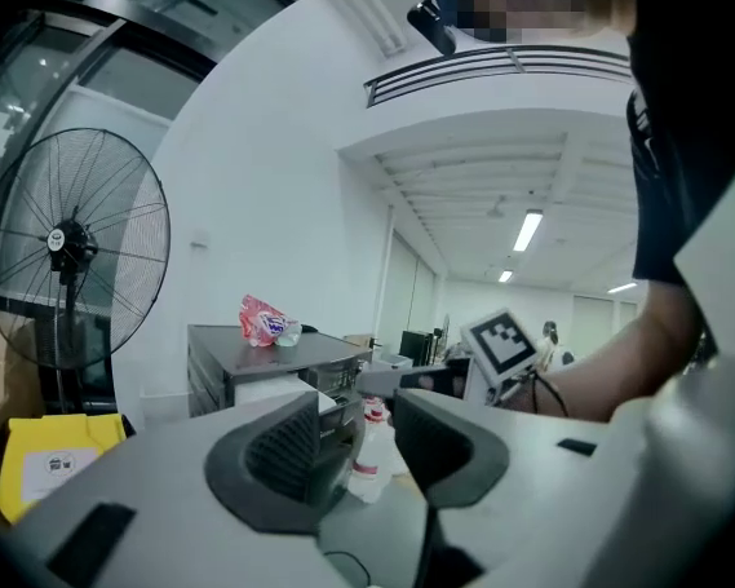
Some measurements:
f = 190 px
How far from point <224, 247> is the machine @ <242, 357>?
0.8 meters
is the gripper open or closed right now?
it's open
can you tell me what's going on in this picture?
it's a wide-angle view past two dark gripper fingers into a white-walled room, with a plastic bottle between the fingers, a dark cabinet with a red and white package on top, a fan on the left and a person's arm on the right.
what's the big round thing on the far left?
it's a large black fan with a wire cage on a stand.
Pick the nearer of the machine @ <242, 357> and point <377, 211>.
the machine @ <242, 357>
